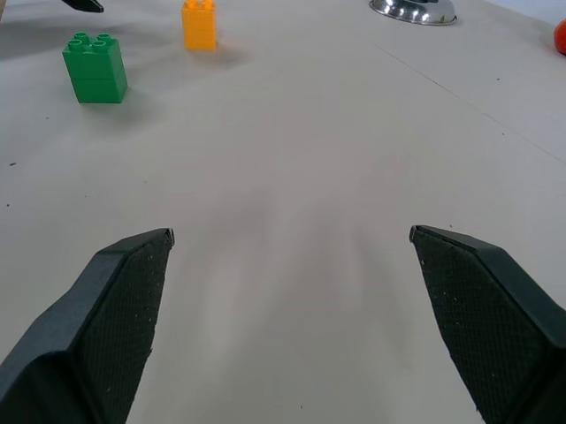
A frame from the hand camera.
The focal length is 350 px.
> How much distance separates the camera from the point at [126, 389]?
6.9 cm
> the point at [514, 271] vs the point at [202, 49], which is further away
The point at [202, 49]
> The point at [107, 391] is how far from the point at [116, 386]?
0.3 cm
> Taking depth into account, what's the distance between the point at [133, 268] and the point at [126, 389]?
2.4 cm
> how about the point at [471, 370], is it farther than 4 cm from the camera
Yes
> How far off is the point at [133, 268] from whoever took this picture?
7.5 cm
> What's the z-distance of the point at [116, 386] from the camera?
6.5 cm
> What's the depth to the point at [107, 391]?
6.2 cm
